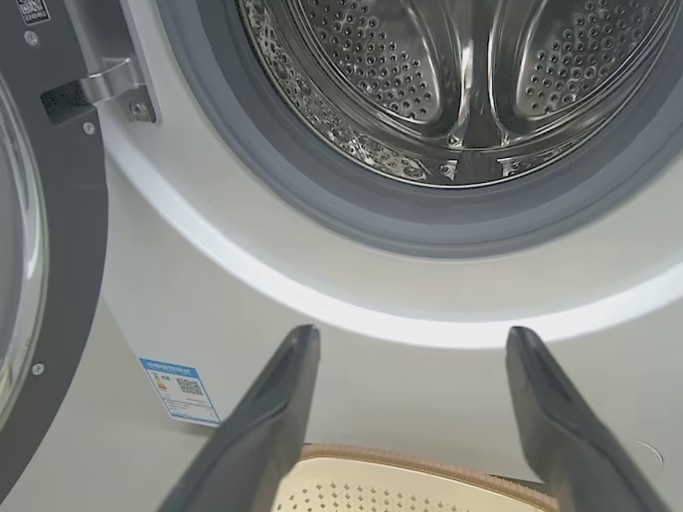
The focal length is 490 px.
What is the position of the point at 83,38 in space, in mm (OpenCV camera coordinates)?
(-145, -123, 298)

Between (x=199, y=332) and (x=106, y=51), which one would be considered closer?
(x=106, y=51)

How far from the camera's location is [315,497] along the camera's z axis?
1.427ft

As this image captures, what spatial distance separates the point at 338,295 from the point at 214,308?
0.362 feet

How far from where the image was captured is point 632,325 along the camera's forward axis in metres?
0.319

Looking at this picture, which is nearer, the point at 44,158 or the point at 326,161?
the point at 44,158

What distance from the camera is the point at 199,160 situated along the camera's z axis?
366mm

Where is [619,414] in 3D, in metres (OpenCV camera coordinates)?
(0.230, 0.132, 0.379)

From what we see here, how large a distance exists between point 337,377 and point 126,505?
285mm

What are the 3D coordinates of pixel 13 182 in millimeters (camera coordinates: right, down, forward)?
(-165, -37, 271)

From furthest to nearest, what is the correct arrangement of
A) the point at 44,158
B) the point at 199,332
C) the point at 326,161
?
the point at 199,332 → the point at 326,161 → the point at 44,158

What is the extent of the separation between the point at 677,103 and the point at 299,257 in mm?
277

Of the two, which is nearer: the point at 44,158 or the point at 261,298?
the point at 44,158

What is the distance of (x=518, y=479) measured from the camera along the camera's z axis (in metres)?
0.489

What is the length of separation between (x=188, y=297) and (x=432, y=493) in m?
0.266

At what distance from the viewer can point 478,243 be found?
1.112 feet

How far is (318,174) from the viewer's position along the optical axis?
35.3 cm

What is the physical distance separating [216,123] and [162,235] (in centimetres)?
11.0

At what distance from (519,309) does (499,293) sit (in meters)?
0.021

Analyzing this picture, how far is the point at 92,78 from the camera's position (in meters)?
0.309

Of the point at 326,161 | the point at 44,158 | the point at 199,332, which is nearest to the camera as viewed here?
the point at 44,158

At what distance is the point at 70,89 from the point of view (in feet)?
1.009

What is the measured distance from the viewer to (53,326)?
1.019ft
